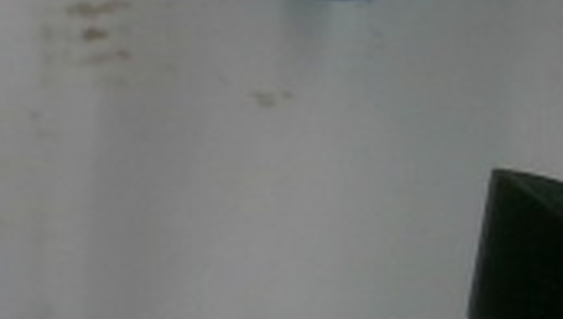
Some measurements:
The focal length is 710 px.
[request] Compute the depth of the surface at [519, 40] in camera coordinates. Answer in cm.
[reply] 32.5
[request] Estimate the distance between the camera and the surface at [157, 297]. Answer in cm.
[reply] 31.3
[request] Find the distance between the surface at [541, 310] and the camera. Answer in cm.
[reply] 9.6
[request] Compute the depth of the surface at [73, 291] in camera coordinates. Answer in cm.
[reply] 30.9
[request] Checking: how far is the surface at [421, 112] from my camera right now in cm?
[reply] 32.2
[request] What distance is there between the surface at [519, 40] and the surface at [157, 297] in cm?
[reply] 19.2
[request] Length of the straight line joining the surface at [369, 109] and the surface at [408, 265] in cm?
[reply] 7.1
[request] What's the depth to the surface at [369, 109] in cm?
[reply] 31.9
